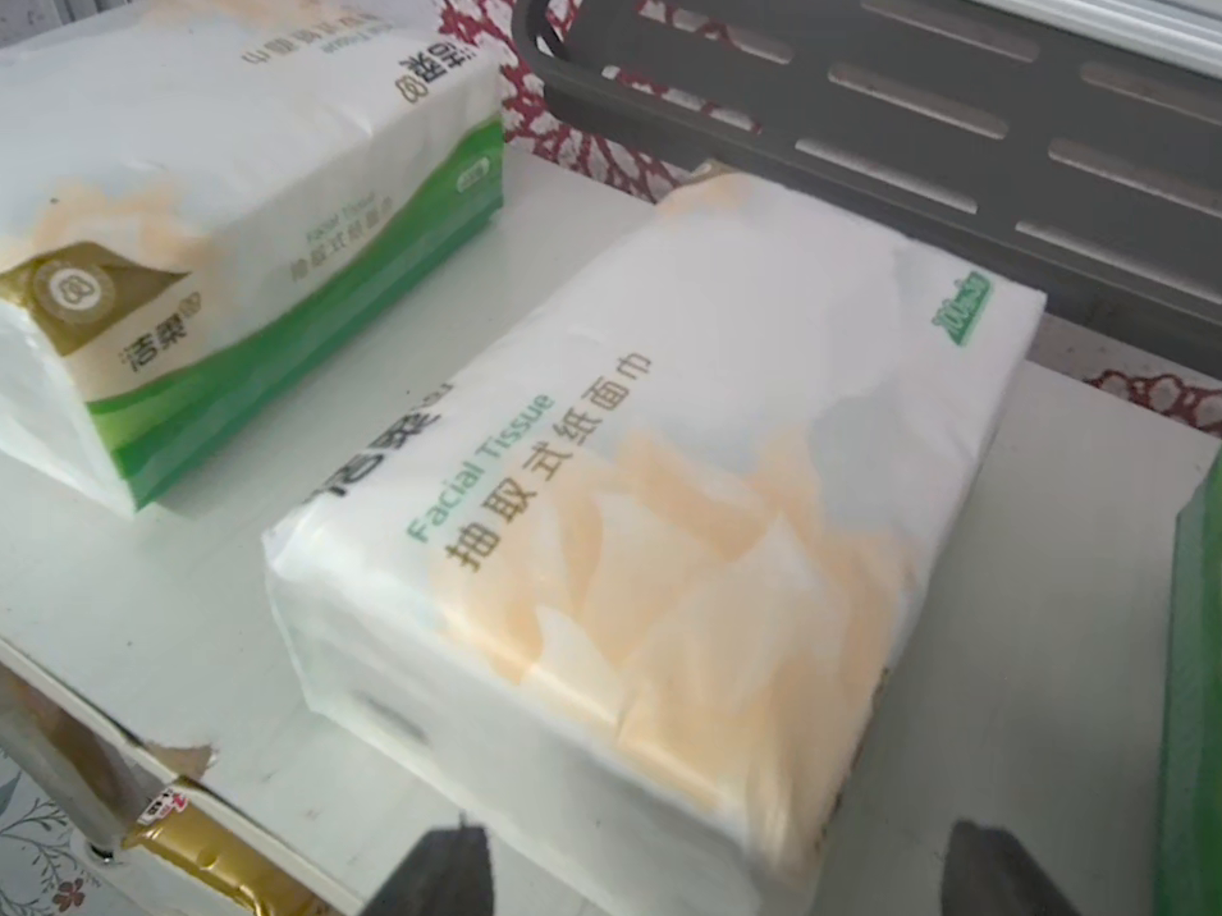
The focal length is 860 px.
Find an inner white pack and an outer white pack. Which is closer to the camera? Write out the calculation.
Inner white pack: at (97, 230), depth ≈ 15.5 cm
Outer white pack: at (600, 582), depth ≈ 11.7 cm
Depths: 11.7 < 15.5
Answer: outer white pack
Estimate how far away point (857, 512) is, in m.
0.134
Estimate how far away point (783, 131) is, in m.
0.346
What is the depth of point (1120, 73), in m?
0.327
